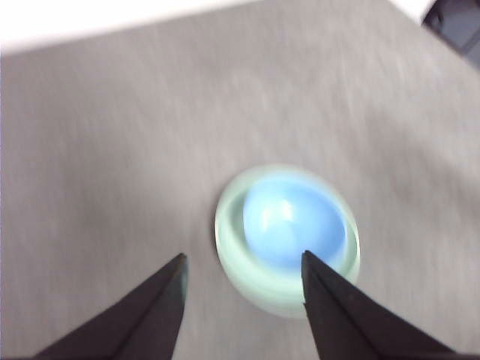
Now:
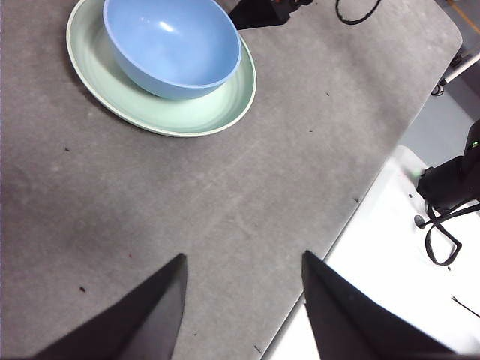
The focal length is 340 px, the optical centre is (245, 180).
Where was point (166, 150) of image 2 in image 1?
[275, 316]
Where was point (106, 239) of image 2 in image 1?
out of view
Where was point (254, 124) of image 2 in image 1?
hidden
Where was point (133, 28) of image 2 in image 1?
[260, 208]
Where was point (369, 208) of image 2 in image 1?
out of view
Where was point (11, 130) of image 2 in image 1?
hidden
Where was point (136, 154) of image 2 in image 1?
[251, 319]
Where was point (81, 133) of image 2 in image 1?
[214, 299]
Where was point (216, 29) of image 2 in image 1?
[326, 210]
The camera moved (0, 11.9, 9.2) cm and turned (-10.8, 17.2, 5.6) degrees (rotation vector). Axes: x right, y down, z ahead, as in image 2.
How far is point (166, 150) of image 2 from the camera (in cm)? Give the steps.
Same point in image 1: (275, 316)
Lens distortion: small
Without the rotation = (275, 316) rotated by (10.8, -17.2, -5.6) degrees = (182, 249)
Shift in y = 249 - 150 = 99 px
Pixels from centre = 249 - 180 = 69 px
Depth = (focal length * move down - pixels from centre * move ahead) / shift = (340 * 11.9 - 69 * 9.2) / 99 = (4046 - 634.8) / 99 = 3411.2 / 99 = 34.5 cm
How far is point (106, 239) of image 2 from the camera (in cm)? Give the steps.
Same point in image 1: out of view, so can't triangulate
Estimated depth: about 28.9 cm
